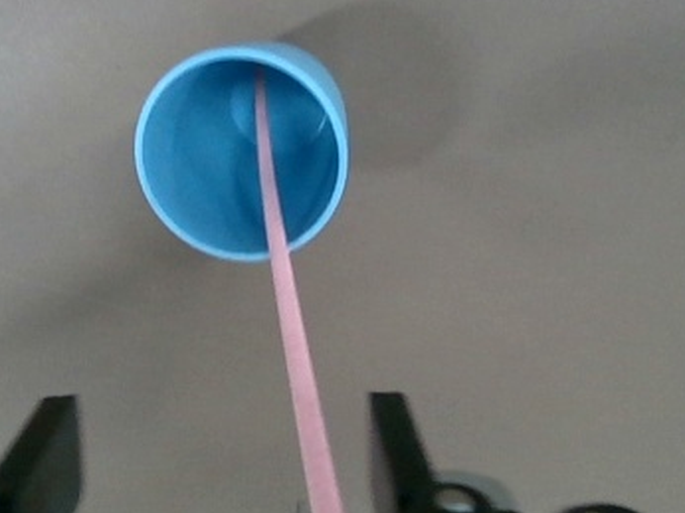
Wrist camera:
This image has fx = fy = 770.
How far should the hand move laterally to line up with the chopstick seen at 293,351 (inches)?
right by 0.7 inches

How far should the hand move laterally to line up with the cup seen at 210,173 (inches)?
left by 0.6 inches

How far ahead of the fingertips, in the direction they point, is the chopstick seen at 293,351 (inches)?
about 2.1 inches

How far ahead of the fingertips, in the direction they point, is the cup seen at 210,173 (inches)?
about 7.2 inches

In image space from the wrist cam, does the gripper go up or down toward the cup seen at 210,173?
up

